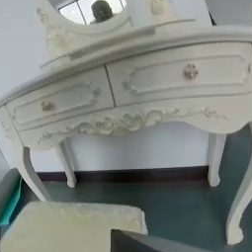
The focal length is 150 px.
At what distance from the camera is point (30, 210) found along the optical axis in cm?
31.3

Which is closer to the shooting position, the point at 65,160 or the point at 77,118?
the point at 77,118

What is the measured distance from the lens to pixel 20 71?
0.789 meters

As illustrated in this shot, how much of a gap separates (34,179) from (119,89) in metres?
0.553

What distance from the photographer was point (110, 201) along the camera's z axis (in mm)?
901

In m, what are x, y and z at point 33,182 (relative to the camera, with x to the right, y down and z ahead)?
(-0.421, 0.261, 0.570)

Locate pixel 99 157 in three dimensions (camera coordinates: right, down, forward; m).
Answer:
(-0.173, 0.212, 1.009)

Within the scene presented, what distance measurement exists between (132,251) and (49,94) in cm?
46.7

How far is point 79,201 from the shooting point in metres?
0.903

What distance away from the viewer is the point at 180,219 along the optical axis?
2.502 feet

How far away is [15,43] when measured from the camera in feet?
2.369

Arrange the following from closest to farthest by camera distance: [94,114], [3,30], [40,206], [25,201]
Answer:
[40,206], [94,114], [3,30], [25,201]

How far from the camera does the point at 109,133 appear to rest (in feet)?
1.556

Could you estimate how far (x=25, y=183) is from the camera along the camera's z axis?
3.411 ft

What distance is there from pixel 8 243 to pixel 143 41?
0.596 m

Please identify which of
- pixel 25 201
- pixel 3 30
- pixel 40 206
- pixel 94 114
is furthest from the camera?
pixel 25 201

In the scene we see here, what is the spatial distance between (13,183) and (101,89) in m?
1.149

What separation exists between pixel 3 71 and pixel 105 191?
1.109 m

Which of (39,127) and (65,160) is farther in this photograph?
(65,160)

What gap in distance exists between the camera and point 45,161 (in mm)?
1075

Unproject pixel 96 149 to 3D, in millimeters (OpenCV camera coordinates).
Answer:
(-190, 155, 991)

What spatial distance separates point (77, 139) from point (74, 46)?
566mm
